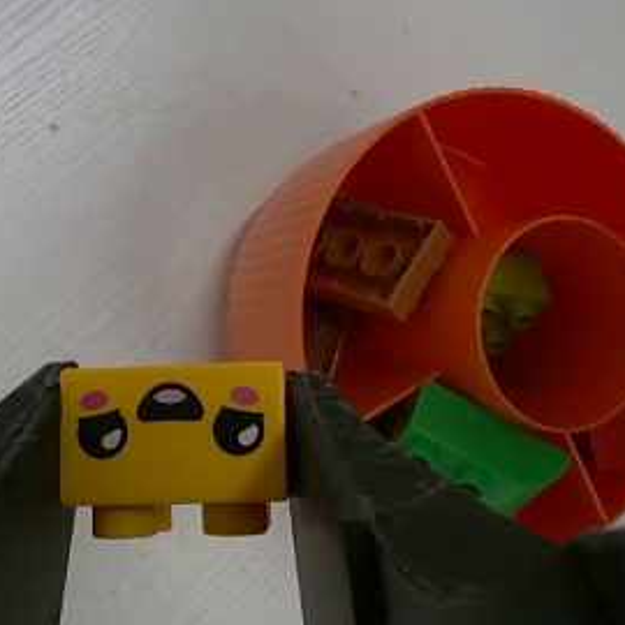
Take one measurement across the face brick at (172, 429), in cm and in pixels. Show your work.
Real span ≈ 1.9 cm
Opposite edges: (171, 366), (174, 502)
Span in the image = sqrt((174 - 171)^2 + (502 - 366)^2) = 136 px
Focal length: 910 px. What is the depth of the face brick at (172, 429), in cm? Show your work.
Distance = focal length * real span / span in the image = 910 * 1.9 / 136 = 12.7 cm
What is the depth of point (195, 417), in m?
0.127
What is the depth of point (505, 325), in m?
0.294
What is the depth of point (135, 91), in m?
0.346
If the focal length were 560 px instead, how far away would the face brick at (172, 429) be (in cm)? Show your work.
Distance = focal length * real span / span in the image = 560 * 1.9 / 136 = 7.8 cm
